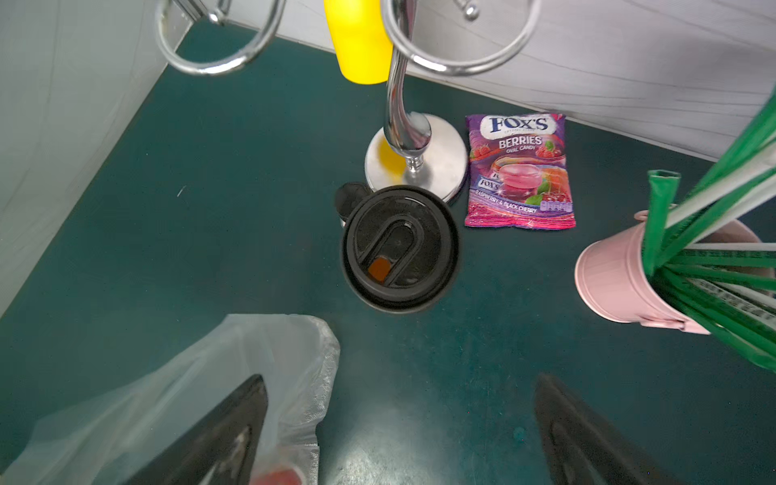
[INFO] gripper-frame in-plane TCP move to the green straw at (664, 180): 17 cm right and 4 cm up
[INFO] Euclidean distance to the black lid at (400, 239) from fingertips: 11 cm
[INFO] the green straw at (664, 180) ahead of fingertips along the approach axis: 11 cm
